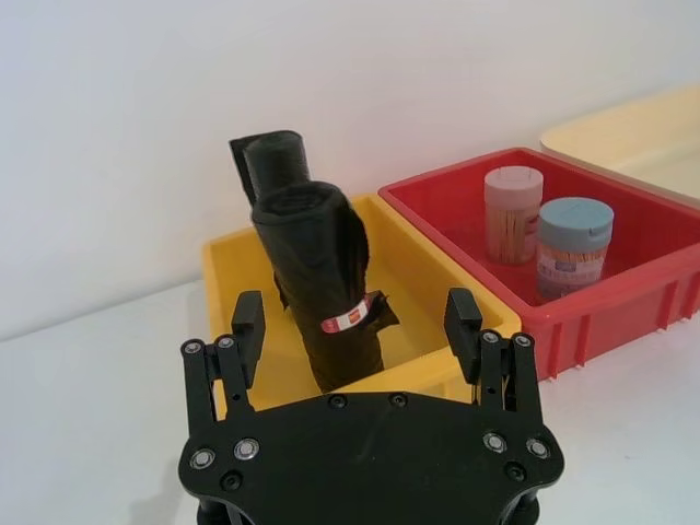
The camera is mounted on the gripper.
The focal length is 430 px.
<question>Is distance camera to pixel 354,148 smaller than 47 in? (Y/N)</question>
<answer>Y.</answer>
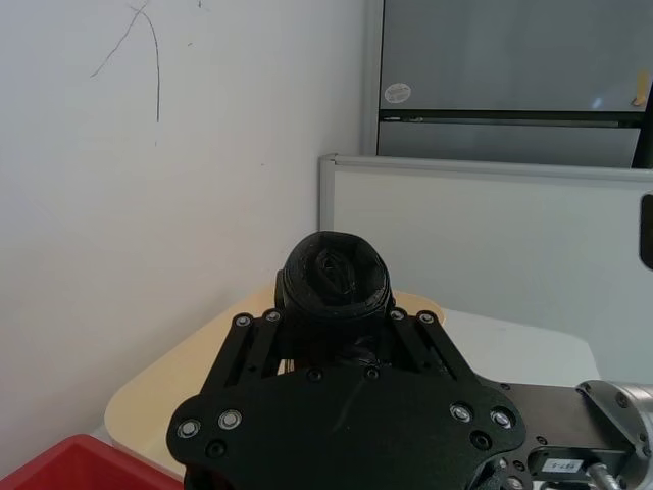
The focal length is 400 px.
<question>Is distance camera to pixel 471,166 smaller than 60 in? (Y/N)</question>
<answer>Y.</answer>
